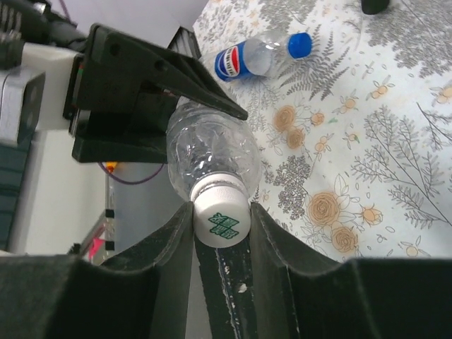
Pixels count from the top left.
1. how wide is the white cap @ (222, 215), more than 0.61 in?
Yes
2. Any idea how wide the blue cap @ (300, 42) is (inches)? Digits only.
1.2
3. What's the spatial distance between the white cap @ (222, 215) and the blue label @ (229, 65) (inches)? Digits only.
14.2
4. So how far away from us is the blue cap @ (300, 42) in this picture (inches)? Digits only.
13.8
